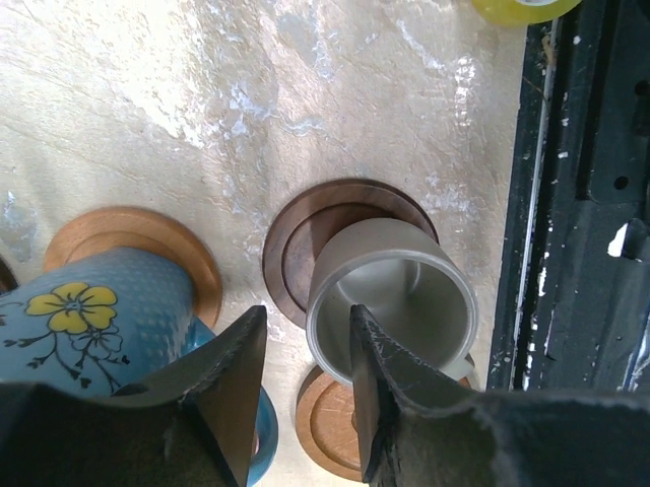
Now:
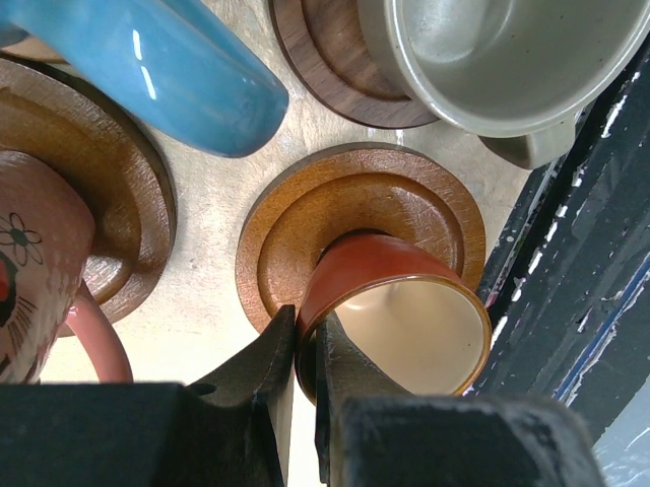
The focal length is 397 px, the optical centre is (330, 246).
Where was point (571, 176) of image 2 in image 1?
[528, 322]
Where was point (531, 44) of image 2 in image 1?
[433, 299]
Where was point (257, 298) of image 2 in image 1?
[319, 451]
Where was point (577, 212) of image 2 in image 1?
[544, 344]
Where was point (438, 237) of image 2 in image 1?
hidden
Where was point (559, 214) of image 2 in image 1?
[530, 348]
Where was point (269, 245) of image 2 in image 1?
[317, 419]
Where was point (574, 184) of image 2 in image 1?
[532, 327]
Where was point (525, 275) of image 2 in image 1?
[522, 392]
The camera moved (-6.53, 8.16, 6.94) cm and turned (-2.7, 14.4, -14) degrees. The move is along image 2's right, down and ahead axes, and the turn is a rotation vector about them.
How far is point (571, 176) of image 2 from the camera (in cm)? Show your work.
Match in image 1: (528, 322)
Lens distortion: small
With the camera's turn undone = (528, 322) rotated by (2.7, -14.4, 14) degrees = (396, 328)
Parallax in x = 396 - 571 = -175 px
Pixels from centre = 396 - 330 = 66 px
Depth = (focal length * move right - pixels from centre * move ahead) / parallax = (397 * (-6.53) - 66 * 6.94) / (-175) = (-2592.41 - 458.04) / (-175) = -3050.45 / (-175) = 17.4 cm
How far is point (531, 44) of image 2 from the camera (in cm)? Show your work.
Match in image 1: (433, 299)
Lens distortion: small
With the camera's turn undone = (433, 299) rotated by (2.7, -14.4, 14) degrees = (319, 290)
Parallax in y = 290 - 44 = 246 px
Pixels from centre = 290 - 246 = 44 px
Depth = (focal length * move down - pixels from centre * move ahead) / parallax = (397 * 8.16 - 44 * 6.94) / 246 = (3239.52 - 305.36) / 246 = 2934.16 / 246 = 11.9 cm
